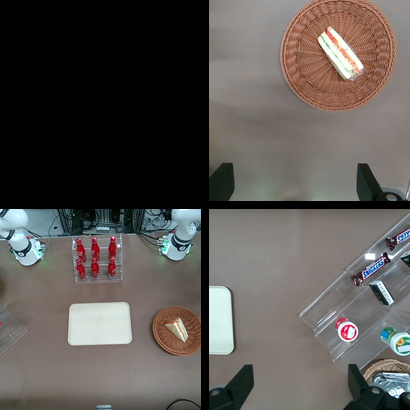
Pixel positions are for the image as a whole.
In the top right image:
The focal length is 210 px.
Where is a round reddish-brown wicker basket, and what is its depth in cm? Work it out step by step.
Location: (300, 75)
Endpoints: (280, 52), (396, 52)
Span in pixels = 396 - 280 = 116 px
Actual span ~ 29.3 cm
Depth = focal length * actual span / span in pixels = 210 * 29.3 / 116 = 53.0 cm
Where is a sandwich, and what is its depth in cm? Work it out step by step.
Location: (341, 53)
Endpoints: (330, 61), (349, 47)
Span in pixels = sqrt((349 - 330)**2 + (61 - 47)**2) = 24 px
Actual span ~ 5.5 cm
Depth = focal length * actual span / span in pixels = 210 * 5.5 / 24 = 48.1 cm
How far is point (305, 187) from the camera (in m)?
0.71
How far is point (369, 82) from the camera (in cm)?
58.3
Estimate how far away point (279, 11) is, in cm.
54.9
